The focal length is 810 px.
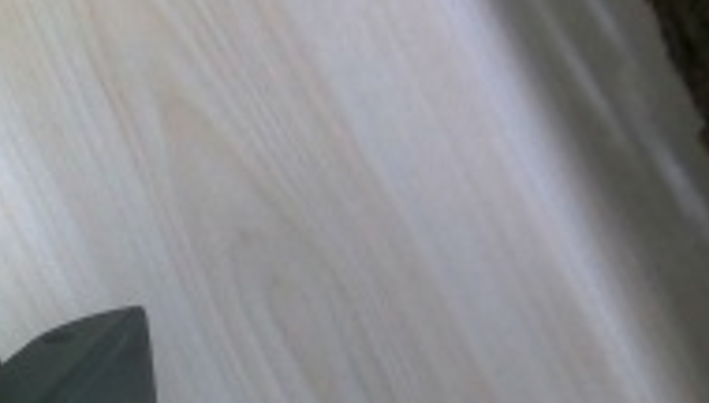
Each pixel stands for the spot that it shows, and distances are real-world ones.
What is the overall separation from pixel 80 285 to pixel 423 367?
90 mm

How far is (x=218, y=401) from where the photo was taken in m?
0.206

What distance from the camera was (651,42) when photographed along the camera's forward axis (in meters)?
0.190

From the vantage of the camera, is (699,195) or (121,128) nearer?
(699,195)

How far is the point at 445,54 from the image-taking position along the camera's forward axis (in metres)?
0.199

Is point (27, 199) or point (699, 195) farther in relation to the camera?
point (27, 199)

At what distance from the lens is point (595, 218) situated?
0.192 metres

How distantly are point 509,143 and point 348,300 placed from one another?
55 millimetres

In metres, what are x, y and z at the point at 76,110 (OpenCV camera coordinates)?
(-0.068, -0.022, 0.213)

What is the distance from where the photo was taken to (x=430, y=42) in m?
0.200

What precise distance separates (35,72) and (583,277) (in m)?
0.145

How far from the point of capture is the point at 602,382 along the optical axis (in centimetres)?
19.0

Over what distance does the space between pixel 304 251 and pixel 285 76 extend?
4.3cm

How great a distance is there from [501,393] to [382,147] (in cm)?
6.7

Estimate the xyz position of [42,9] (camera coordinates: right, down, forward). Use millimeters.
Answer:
(-76, -47, 215)

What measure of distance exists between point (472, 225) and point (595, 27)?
0.181 ft

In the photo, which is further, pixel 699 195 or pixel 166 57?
pixel 166 57

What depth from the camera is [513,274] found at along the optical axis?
0.638 feet

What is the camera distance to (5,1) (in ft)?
0.712

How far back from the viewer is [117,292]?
0.211 metres

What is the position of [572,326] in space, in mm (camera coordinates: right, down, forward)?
(53, 30, 192)
